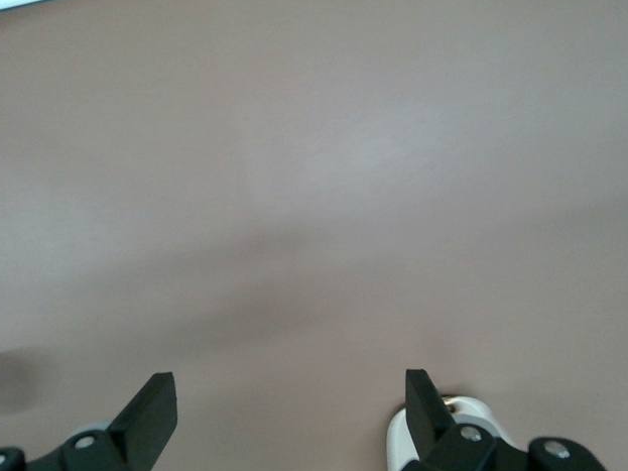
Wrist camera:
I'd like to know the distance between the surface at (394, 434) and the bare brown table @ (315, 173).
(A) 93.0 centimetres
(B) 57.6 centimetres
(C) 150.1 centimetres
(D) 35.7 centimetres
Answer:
(D)
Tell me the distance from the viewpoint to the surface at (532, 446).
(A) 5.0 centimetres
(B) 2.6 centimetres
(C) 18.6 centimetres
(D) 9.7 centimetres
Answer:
(D)
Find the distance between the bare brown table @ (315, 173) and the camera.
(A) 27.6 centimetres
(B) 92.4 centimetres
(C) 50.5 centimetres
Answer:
(C)
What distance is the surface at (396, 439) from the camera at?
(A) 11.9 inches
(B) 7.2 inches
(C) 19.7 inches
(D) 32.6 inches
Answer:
(C)
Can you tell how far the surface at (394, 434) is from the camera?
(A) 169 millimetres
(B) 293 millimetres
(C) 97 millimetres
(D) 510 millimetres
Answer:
(D)
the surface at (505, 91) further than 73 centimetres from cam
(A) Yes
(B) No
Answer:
(B)
